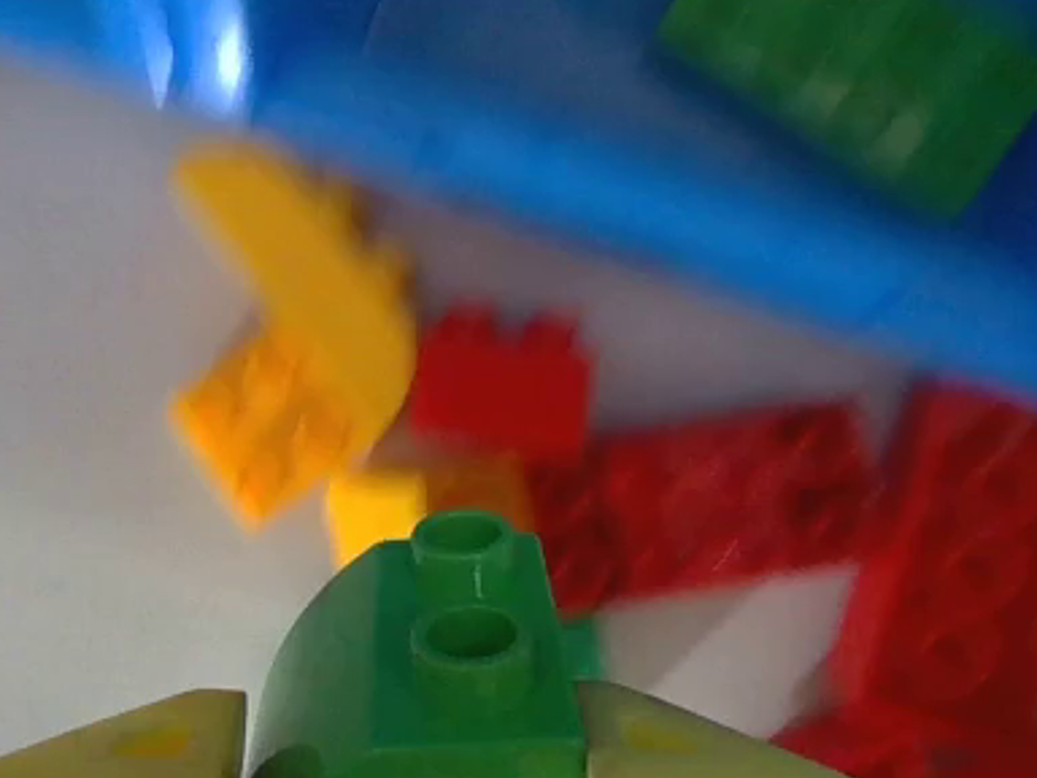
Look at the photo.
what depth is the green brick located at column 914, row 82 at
Around 18.4 centimeters
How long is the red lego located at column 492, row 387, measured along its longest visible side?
Around 3.1 centimeters
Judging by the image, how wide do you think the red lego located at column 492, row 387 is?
Around 2.1 centimeters
